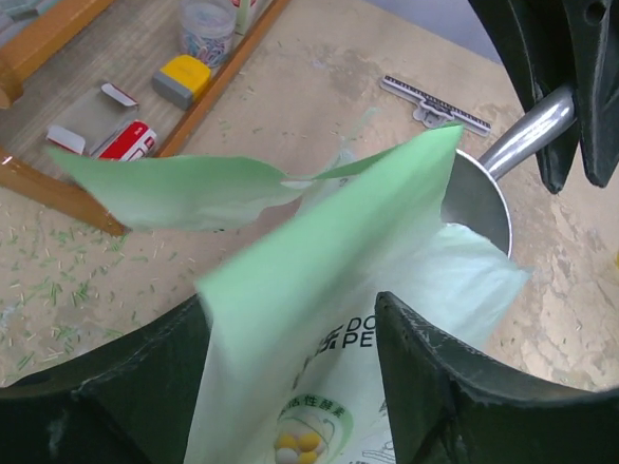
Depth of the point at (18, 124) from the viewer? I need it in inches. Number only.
15.1
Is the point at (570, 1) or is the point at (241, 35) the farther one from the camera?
point at (241, 35)
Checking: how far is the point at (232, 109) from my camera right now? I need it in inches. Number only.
17.7
